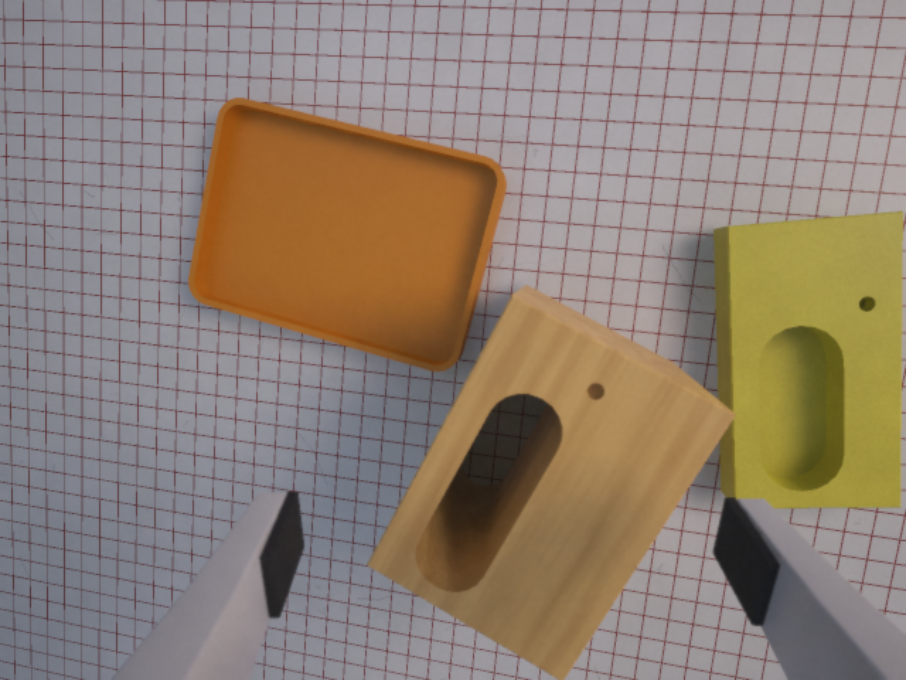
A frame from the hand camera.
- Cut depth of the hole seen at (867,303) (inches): 0.2 in
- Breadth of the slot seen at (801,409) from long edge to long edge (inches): 1.0 in
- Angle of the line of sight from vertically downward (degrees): 12°
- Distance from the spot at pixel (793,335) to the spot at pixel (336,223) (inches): 6.4 in
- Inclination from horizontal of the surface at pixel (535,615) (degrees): 0°
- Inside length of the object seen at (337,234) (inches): 4.0 in
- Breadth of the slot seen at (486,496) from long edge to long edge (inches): 0.7 in
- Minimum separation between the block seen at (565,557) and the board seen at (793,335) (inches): 0.6 in
